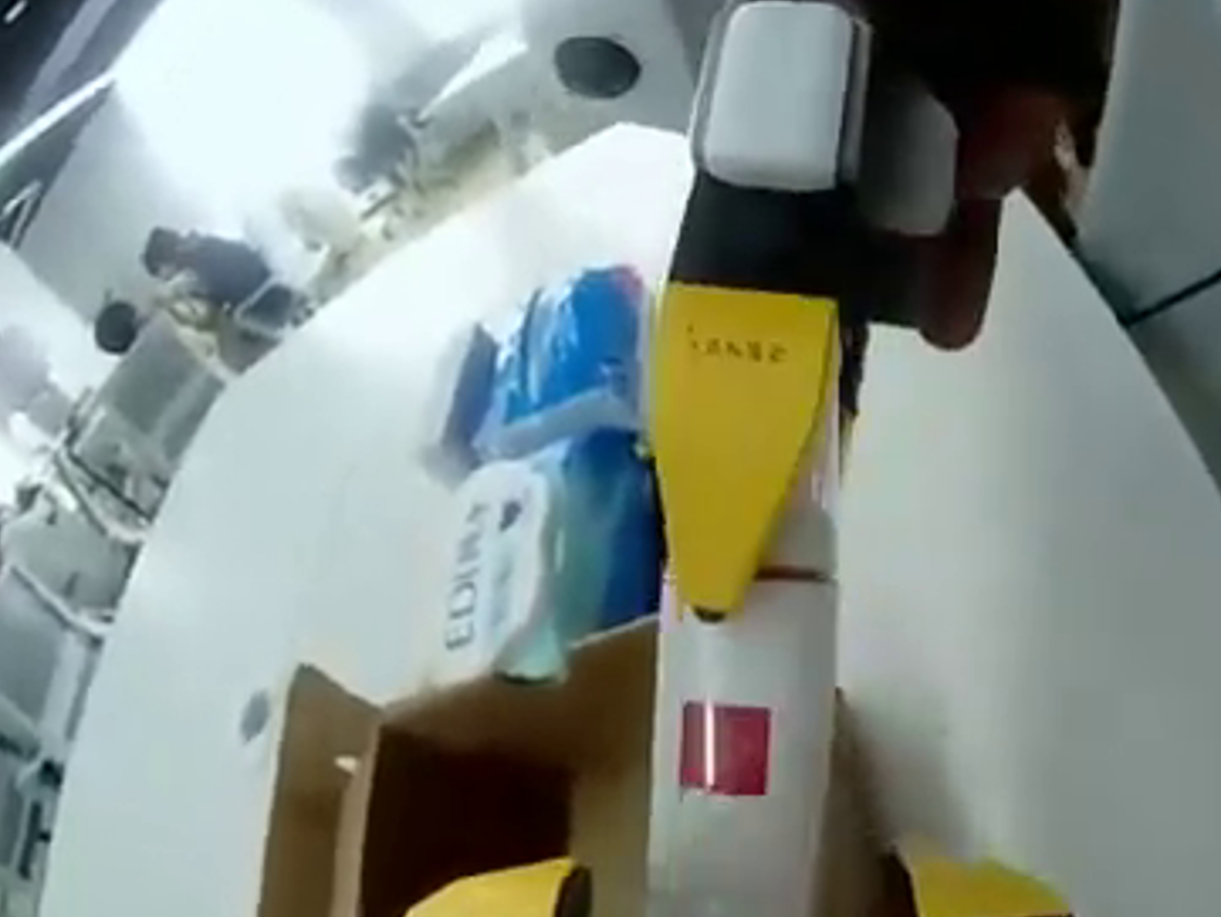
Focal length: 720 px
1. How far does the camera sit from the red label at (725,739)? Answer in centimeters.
~11 cm
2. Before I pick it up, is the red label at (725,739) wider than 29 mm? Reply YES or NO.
NO
